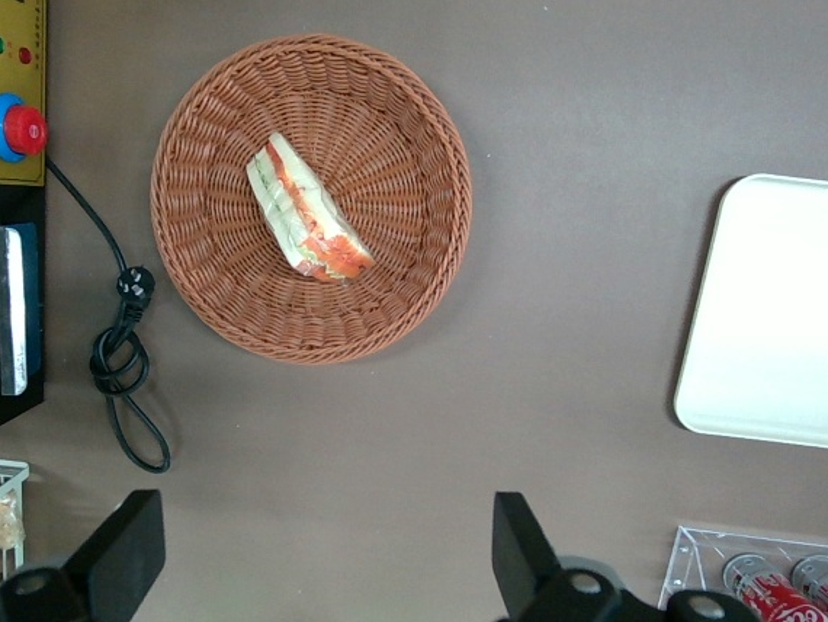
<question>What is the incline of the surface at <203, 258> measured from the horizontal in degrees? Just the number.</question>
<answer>55</answer>
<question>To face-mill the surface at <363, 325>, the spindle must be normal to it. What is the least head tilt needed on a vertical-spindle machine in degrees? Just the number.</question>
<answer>54</answer>
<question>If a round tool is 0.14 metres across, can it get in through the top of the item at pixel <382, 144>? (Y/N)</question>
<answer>Y</answer>
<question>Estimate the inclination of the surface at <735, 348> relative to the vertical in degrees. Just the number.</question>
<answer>89</answer>
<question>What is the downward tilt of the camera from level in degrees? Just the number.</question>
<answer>79</answer>
